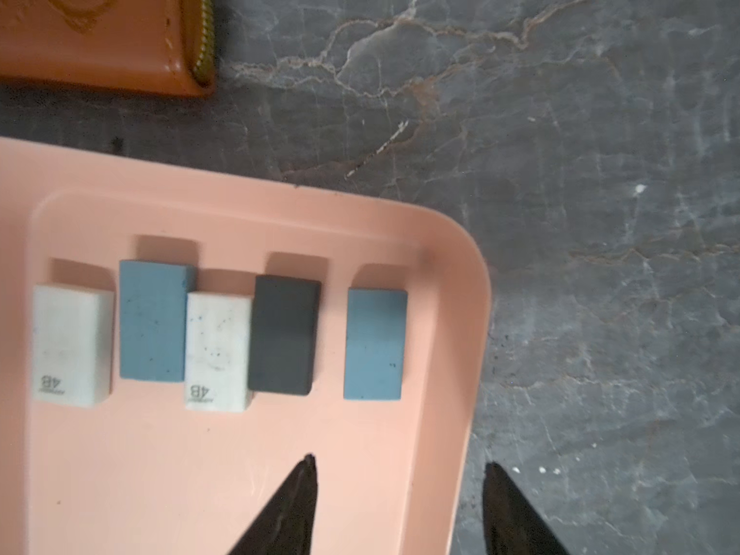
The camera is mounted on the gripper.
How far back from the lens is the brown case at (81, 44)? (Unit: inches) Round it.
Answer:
roughly 4in
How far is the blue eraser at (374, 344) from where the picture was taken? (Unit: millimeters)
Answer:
roughly 139mm
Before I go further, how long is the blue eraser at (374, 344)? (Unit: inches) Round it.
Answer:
roughly 2in
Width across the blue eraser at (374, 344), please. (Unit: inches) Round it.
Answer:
roughly 1in
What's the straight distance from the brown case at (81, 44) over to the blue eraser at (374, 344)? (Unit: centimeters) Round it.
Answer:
roughly 13cm
